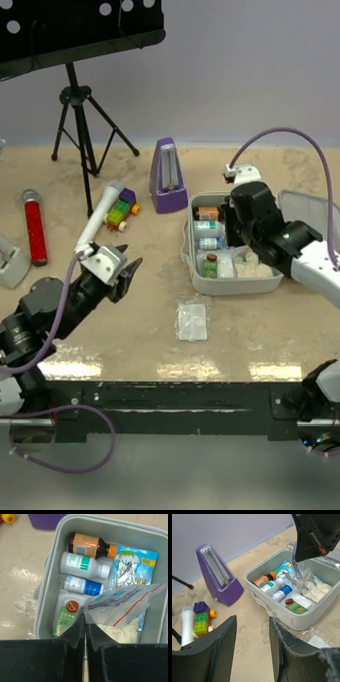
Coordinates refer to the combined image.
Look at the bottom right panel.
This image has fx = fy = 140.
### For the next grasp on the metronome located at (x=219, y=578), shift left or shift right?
left

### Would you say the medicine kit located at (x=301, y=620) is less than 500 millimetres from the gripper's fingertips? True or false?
true

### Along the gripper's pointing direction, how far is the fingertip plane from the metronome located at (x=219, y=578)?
10.5 inches

